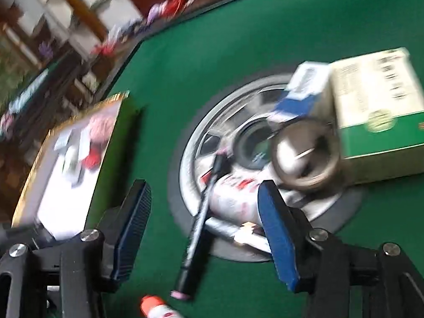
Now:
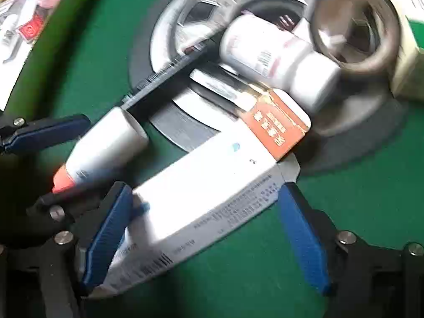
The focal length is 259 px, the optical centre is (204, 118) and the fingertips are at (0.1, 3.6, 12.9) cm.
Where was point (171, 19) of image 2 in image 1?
[191, 153]
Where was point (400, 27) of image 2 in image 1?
[339, 140]
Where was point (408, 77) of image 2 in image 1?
[352, 175]
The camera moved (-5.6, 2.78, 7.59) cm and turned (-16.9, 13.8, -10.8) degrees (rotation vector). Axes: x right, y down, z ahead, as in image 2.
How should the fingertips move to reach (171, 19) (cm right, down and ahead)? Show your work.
In image 1: (191, 153)
Lens distortion: too large to triangulate
Estimated depth ≈ 20.9 cm
Right of the camera ≈ -2.8 cm
Down from the camera ≈ -8.5 cm
Offset = (right, down, depth) - fingertips = (-2.8, -8.5, 20.9) - (0.1, 3.6, 12.9) = (-2.9, -12.1, 8.0) cm
Between the fingers? no
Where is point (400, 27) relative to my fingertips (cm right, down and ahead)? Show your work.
In image 1: (339, 140)
Lens distortion: too large to triangulate
Estimated depth ≈ 11.2 cm
Right of the camera ≈ 11.5 cm
Down from the camera ≈ -5.3 cm
Offset = (right, down, depth) - fingertips = (11.5, -5.3, 11.2) - (0.1, 3.6, 12.9) = (11.4, -8.9, -1.7) cm
Between the fingers? no
